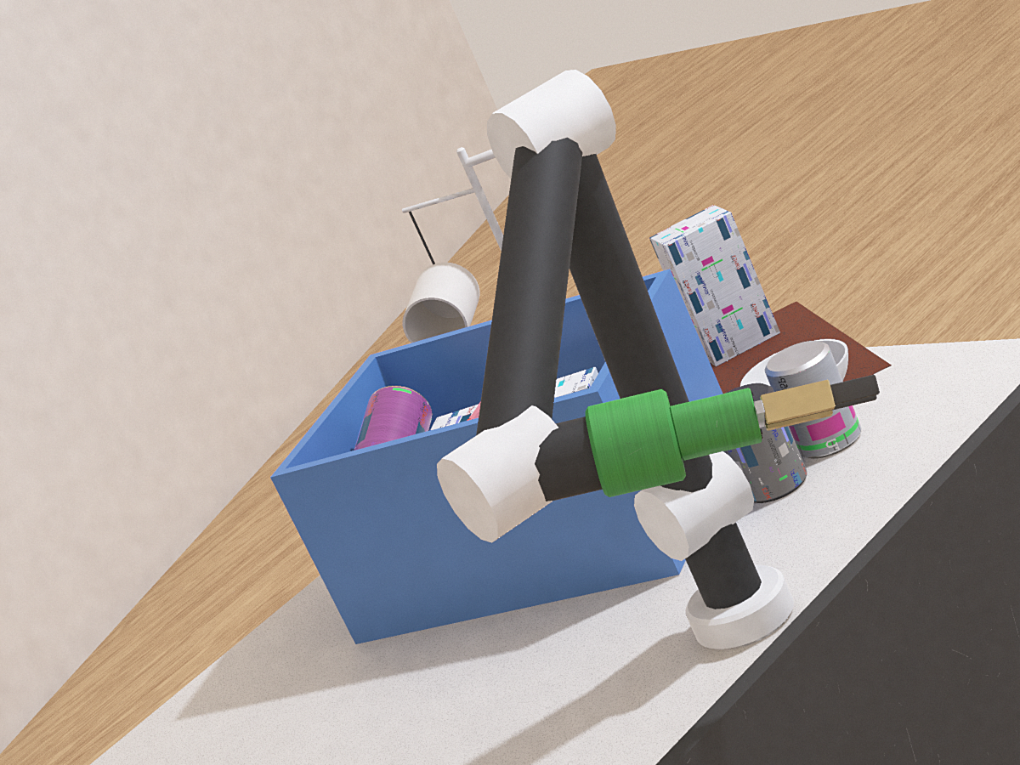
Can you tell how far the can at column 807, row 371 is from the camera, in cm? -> I'd estimate 224 cm.
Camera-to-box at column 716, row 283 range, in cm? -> It's roughly 262 cm from the lens.
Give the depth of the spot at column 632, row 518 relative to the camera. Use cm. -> 216 cm or so.
